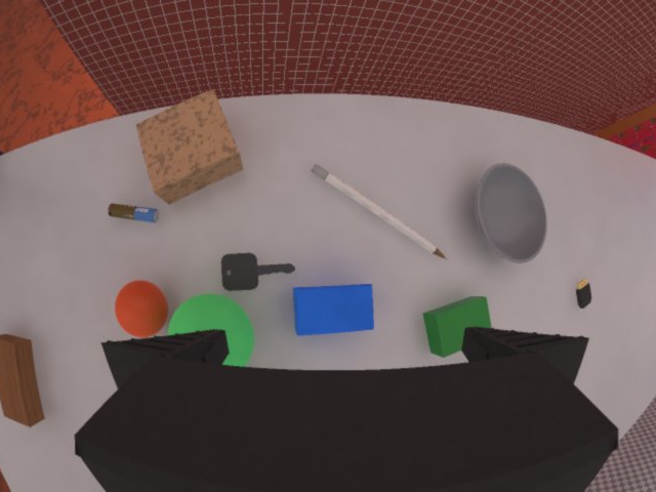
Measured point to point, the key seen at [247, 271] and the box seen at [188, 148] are 9.7 cm apart.
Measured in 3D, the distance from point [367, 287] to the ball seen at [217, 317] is 10.0 cm.
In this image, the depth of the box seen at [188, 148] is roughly 18.3 cm.
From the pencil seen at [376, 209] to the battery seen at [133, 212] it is 18.8 cm.
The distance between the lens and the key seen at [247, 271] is 21.1 cm.
